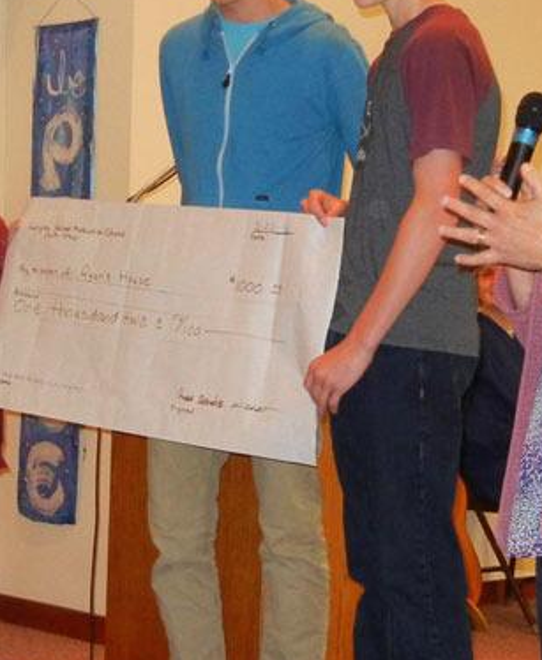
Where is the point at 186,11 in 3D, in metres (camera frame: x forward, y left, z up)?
(4.96, 0.25, 0.93)

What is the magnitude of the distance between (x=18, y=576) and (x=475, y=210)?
361 cm

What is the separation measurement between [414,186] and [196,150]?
637mm

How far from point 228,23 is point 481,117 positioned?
661 millimetres

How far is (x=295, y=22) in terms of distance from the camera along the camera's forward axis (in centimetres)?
313

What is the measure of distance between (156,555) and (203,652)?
621mm

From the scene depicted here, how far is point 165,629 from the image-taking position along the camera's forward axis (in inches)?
141

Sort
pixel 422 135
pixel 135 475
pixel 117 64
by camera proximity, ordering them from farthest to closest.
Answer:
1. pixel 117 64
2. pixel 135 475
3. pixel 422 135

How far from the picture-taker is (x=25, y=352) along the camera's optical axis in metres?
3.29

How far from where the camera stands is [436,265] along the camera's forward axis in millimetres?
2706

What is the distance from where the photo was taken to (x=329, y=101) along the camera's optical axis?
3094mm

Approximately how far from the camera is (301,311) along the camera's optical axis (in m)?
2.87

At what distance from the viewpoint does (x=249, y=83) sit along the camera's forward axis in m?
3.10

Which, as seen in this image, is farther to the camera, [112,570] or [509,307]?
[112,570]

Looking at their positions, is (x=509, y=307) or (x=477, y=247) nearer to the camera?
(x=509, y=307)

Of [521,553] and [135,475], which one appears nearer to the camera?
[521,553]

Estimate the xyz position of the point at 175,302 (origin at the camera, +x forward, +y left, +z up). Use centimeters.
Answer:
(307, 17, 5)

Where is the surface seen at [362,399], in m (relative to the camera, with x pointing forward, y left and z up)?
(2.70, -0.15, -0.11)

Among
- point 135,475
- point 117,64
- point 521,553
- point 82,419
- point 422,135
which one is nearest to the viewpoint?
point 521,553

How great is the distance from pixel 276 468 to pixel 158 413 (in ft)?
0.82

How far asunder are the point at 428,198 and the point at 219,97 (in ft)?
2.30

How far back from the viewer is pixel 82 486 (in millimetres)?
5055

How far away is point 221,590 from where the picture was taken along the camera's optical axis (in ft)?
12.1
